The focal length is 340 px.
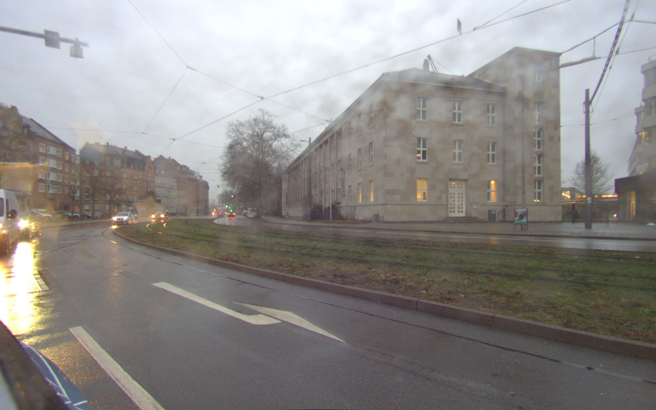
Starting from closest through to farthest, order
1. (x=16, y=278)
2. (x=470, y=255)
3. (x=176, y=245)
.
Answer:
(x=16, y=278) → (x=470, y=255) → (x=176, y=245)

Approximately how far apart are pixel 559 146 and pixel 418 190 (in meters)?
14.4

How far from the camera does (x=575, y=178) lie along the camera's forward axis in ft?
230

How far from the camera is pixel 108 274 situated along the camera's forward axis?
26.5 feet

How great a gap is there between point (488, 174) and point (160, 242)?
28.1 meters

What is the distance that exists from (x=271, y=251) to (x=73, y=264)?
5690 mm

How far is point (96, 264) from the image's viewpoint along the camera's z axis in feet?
31.7

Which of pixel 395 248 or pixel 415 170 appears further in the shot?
pixel 415 170

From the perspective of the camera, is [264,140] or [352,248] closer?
[352,248]

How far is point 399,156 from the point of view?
2946 centimetres

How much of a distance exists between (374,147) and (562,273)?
24950 millimetres

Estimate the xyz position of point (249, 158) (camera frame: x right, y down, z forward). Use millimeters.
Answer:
(-11597, -6953, 53853)

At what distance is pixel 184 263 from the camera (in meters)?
9.55

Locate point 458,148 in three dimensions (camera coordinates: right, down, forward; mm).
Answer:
(12311, -4921, 31076)

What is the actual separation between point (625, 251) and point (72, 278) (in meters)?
15.3

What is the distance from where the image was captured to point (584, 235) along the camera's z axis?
15766 millimetres

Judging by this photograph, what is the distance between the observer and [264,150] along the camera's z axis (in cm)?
5486

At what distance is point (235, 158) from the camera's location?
161 ft

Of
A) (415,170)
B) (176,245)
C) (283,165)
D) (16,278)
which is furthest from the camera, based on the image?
(283,165)

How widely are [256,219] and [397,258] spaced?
1832 inches

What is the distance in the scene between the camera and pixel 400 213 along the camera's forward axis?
95.9 feet

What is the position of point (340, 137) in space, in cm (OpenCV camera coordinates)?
(222, -807, 4269)

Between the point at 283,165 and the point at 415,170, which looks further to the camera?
the point at 283,165
